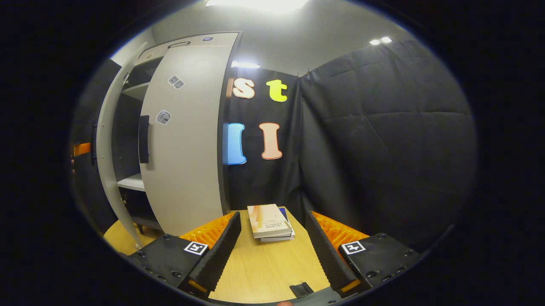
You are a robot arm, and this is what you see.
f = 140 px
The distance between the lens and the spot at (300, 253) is 44 cm.
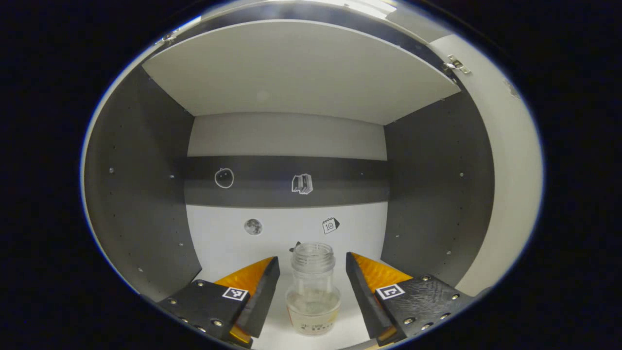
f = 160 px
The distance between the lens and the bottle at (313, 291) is 11 cm.
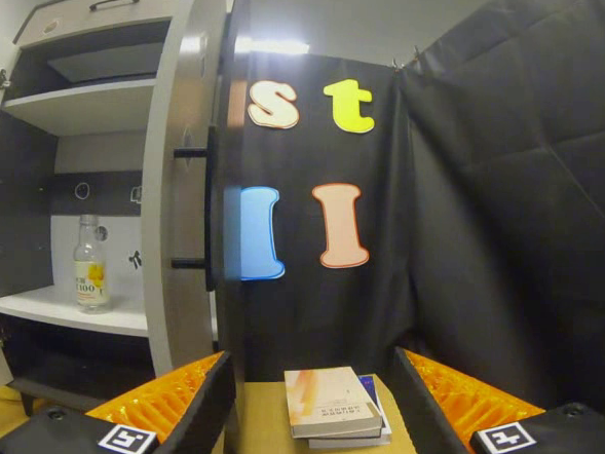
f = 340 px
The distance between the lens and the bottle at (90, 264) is 51 cm.
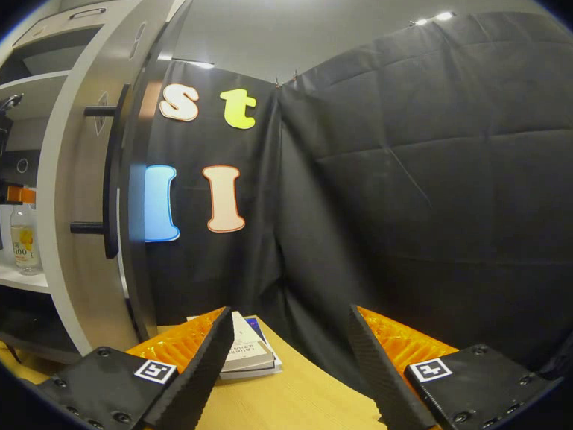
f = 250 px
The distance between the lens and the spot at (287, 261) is 105 cm.
